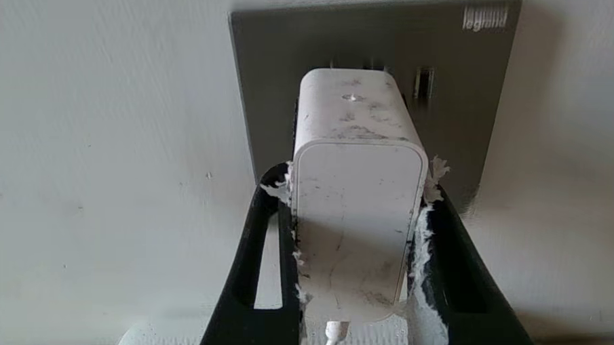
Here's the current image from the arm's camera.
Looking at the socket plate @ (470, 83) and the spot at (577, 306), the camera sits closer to the socket plate @ (470, 83).
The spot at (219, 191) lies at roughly 18 centimetres from the camera.
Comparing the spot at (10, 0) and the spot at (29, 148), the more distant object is the spot at (29, 148).
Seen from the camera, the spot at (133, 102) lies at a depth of 16 centimetres.
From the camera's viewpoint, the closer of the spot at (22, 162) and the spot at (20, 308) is the spot at (22, 162).
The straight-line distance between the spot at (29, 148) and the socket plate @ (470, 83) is 16 centimetres.
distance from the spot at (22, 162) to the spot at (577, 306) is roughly 27 centimetres
